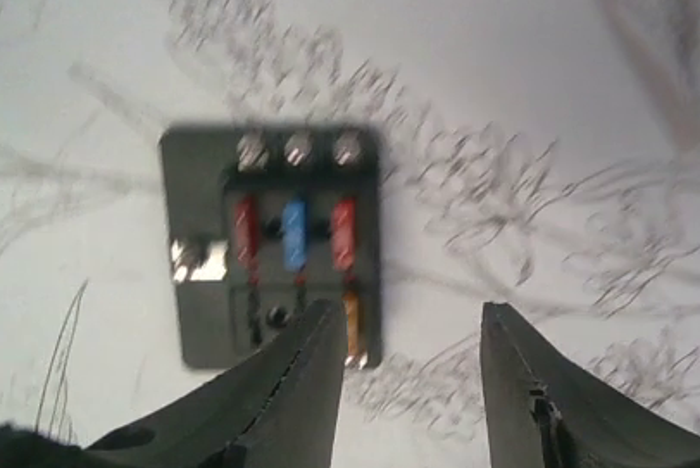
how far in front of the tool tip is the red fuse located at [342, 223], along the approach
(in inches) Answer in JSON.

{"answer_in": 2.0}

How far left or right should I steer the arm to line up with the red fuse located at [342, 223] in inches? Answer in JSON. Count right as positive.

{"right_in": -0.7}

